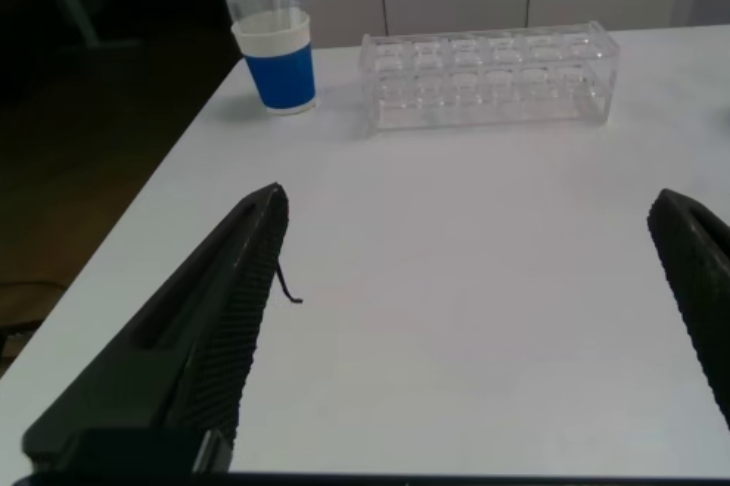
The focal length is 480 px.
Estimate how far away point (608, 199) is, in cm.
38.0
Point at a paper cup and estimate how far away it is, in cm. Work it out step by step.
Location: (276, 49)
Edge pixels: (268, 11), (281, 114)
Apparent size = √((281 - 268)² + (114 - 11)²) = 104 px
Real size ≈ 10.5 cm
Depth = focal length × real size / apparent size = 480 × 10.5 / 104 = 48.5 cm
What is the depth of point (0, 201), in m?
1.758
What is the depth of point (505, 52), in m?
0.455
